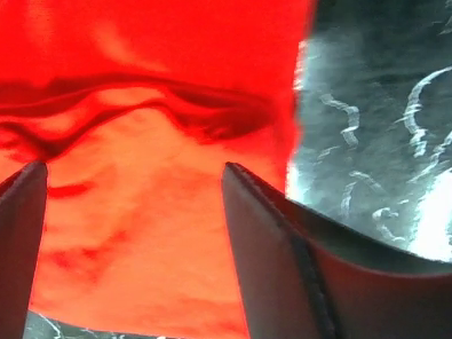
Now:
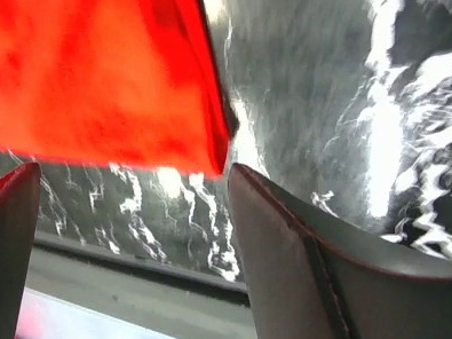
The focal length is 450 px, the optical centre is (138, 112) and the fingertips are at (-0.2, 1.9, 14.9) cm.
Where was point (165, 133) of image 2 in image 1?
[225, 316]
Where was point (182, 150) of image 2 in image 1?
[240, 331]
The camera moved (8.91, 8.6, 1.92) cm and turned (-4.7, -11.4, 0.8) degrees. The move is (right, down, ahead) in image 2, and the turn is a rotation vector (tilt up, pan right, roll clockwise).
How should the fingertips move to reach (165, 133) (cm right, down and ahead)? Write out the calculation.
In image 1: (225, 316)
Lens distortion: small
Without the rotation = (225, 316) rotated by (4.7, 11.4, -0.8) degrees = (321, 282)
Disparity in x = 321 - 165 = 156 px
Pixels from centre = 321 - 138 = 183 px
Depth = (focal length · move right - pixels from centre · move ahead) / disparity = (450 · 8.91 - 183 · 1.92) / 156 = (4009.5 - 351.36) / 156 = 3658.14 / 156 = 23.4 cm
Right of the camera = (x - centre x) · depth / focal length = (165 - 138) · 23.4 / 450 = 1.4 cm
Down from the camera = (y - centre y) · depth / focal length = (133 - 112) · 23.4 / 450 = 1.1 cm
From the fingertips = (right, down, depth) - fingertips = (1.4, 1.1, 23.4) - (-0.2, 1.9, 14.9) = (1.6, -0.8, 8.5) cm
Between the fingers? no
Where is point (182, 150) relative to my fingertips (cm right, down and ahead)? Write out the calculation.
In image 1: (240, 331)
Lens distortion: small
Without the rotation = (240, 331) rotated by (4.7, 11.4, -0.8) degrees = (337, 298)
Disparity in x = 337 - 182 = 155 px
Pixels from centre = 337 - 138 = 199 px
Depth = (focal length · move right - pixels from centre · move ahead) / disparity = (450 · 8.91 - 199 · 1.92) / 155 = (4009.5 - 382.08) / 155 = 3627.42 / 155 = 23.4 cm
Right of the camera = (x - centre x) · depth / focal length = (182 - 138) · 23.4 / 450 = 2.3 cm
Down from the camera = (y - centre y) · depth / focal length = (150 - 112) · 23.4 / 450 = 2.0 cm
From the fingertips = (right, down, depth) - fingertips = (2.3, 2.0, 23.4) - (-0.2, 1.9, 14.9) = (2.5, 0.1, 8.5) cm
Between the fingers? no
